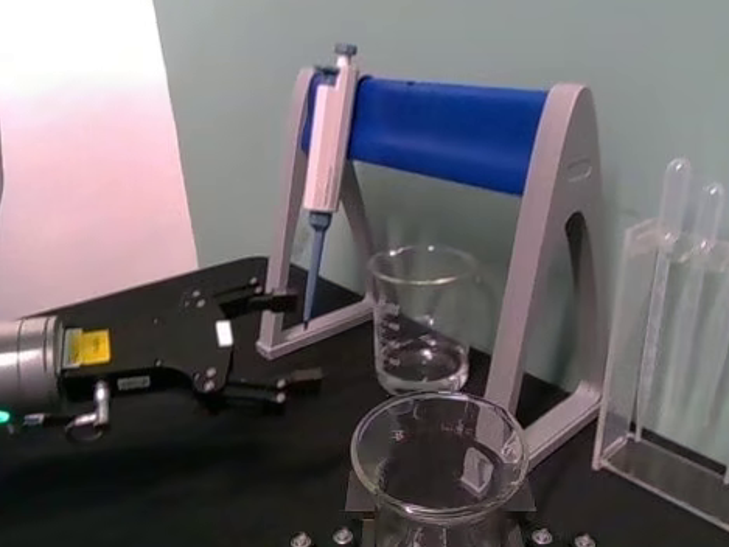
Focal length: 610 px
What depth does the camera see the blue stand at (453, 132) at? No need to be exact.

17 inches

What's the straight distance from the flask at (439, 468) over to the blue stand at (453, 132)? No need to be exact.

12 inches

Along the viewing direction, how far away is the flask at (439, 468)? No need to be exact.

7 inches

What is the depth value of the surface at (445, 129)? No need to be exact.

18 inches

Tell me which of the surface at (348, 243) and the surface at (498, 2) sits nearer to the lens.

The surface at (498, 2)

